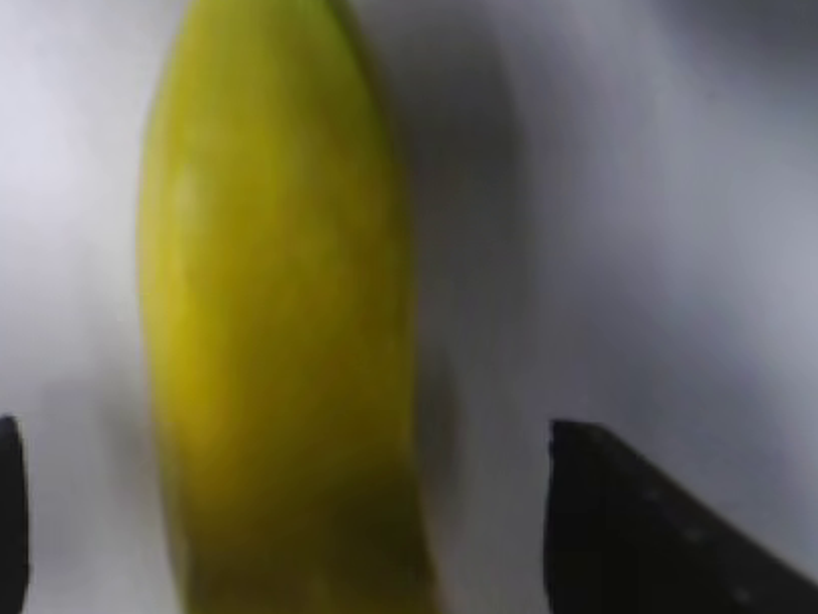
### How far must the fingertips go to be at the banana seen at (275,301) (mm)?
Looks like 27mm.

